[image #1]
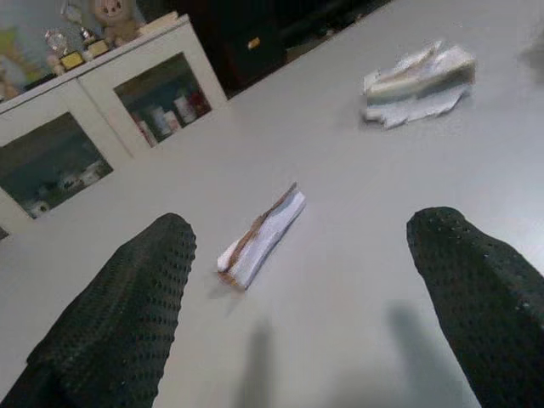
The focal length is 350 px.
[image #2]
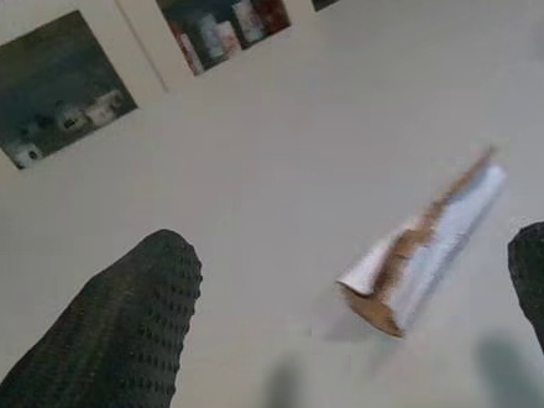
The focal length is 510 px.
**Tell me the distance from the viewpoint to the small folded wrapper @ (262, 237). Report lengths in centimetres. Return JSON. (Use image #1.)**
{"value_cm": 25.4}

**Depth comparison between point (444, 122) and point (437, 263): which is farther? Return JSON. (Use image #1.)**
{"value": "point (444, 122)"}

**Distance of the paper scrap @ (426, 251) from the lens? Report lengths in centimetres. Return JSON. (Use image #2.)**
{"value_cm": 18.8}

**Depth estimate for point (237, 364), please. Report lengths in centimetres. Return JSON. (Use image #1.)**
{"value_cm": 18.8}

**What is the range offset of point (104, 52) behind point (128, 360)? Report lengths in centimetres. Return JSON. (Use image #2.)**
{"value_cm": 87.4}

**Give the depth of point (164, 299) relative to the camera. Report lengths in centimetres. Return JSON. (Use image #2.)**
{"value_cm": 8.5}

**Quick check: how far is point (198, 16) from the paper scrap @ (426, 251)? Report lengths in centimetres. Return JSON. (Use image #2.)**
{"value_cm": 95.2}

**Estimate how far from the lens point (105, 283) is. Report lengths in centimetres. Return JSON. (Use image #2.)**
{"value_cm": 8.0}

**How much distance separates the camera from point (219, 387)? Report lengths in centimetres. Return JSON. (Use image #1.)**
{"value_cm": 18.0}

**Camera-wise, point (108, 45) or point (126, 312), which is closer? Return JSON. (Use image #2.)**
{"value": "point (126, 312)"}

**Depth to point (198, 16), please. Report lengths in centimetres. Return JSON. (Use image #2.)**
{"value_cm": 102.9}

